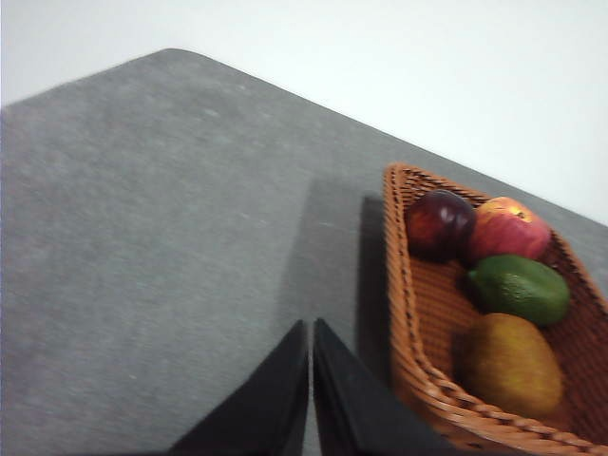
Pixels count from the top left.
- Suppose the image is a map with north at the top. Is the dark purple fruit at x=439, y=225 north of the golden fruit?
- Yes
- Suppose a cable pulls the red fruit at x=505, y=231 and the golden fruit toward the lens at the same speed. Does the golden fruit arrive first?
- Yes
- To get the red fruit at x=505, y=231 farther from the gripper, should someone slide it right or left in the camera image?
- Right
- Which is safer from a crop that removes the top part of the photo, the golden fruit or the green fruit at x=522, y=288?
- The golden fruit
